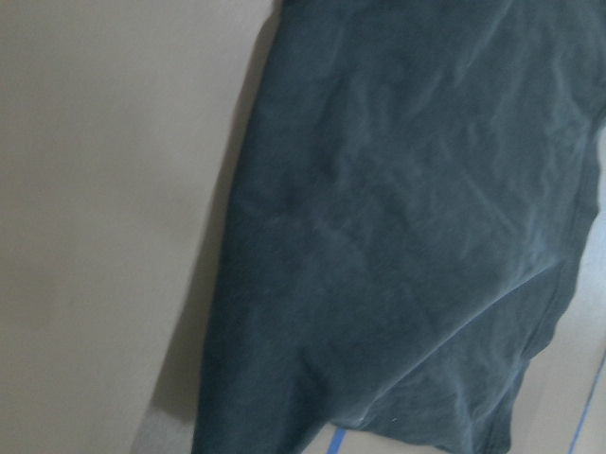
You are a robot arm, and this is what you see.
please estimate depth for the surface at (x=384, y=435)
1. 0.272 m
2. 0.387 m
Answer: 1.
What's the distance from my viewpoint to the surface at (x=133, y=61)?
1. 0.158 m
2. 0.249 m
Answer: 1.
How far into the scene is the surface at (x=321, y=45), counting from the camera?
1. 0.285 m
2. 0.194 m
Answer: 2.
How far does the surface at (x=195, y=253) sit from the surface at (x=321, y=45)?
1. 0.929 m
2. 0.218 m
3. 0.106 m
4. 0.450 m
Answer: 3.
